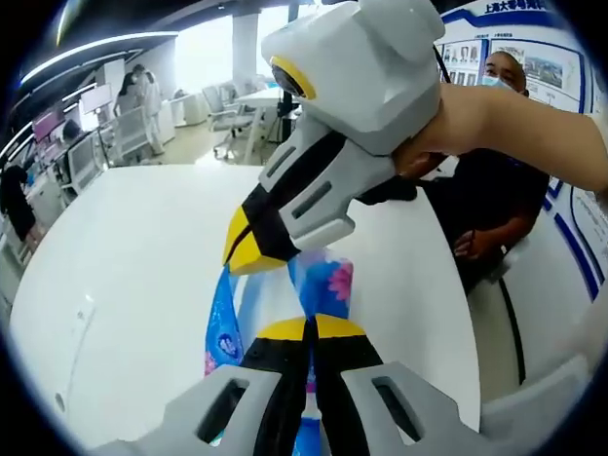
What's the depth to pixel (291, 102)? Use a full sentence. In camera coordinates, pixel (291, 102) has a depth of 61.0cm.
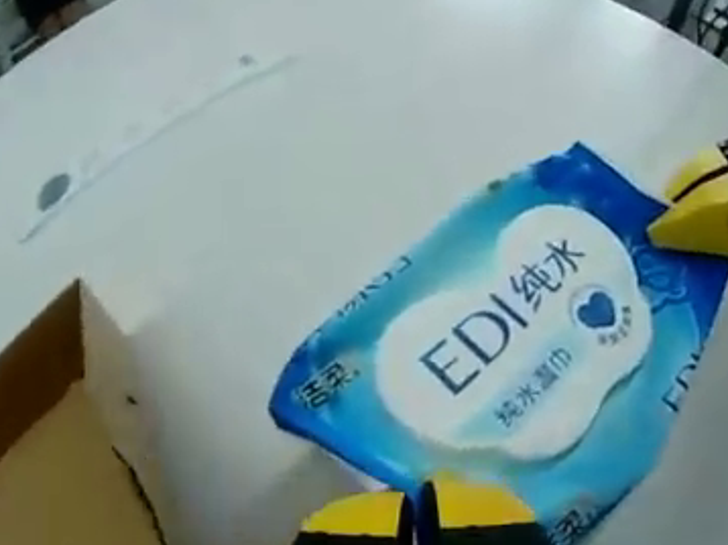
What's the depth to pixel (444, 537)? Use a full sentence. In camera coordinates, pixel (444, 537) has a depth of 7.3cm.
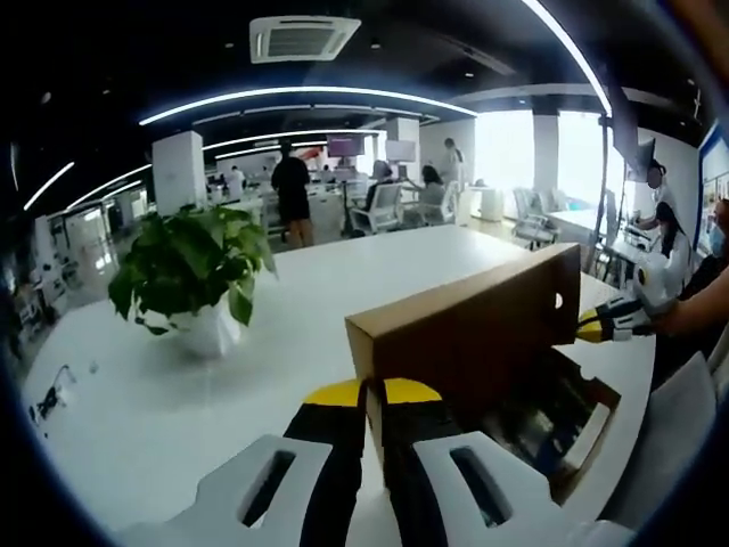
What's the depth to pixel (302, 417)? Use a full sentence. In camera coordinates, pixel (302, 417) has a depth of 7.2cm.
